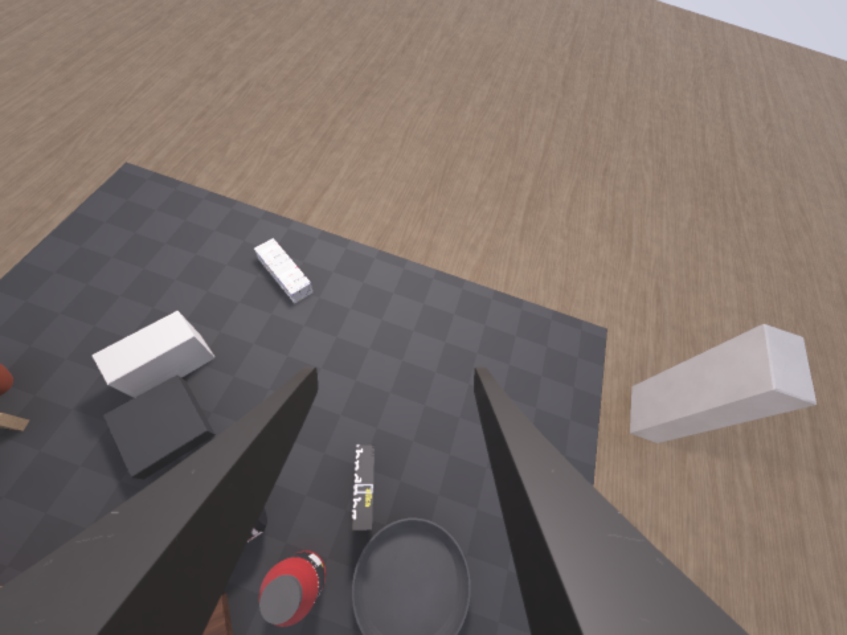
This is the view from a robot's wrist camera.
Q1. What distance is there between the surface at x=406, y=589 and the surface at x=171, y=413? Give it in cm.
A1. ~32 cm

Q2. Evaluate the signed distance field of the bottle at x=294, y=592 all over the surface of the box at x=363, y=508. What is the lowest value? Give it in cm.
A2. ~4 cm

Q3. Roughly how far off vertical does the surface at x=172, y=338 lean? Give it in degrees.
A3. ~89 degrees

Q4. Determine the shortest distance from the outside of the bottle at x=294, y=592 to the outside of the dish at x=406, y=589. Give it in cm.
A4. ~3 cm

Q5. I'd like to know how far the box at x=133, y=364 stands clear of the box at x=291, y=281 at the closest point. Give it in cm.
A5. ~12 cm

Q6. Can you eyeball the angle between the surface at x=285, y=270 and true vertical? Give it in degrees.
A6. ~89 degrees

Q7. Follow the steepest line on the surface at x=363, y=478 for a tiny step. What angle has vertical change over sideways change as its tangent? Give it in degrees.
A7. ~0 degrees

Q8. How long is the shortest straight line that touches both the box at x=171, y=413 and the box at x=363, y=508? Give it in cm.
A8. ~17 cm

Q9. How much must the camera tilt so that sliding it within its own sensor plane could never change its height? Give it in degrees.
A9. ~28 degrees

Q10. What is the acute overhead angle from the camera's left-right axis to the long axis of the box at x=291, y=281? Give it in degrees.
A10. ~49 degrees

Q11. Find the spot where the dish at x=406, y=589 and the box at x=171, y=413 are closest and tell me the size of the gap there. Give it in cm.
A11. ~22 cm

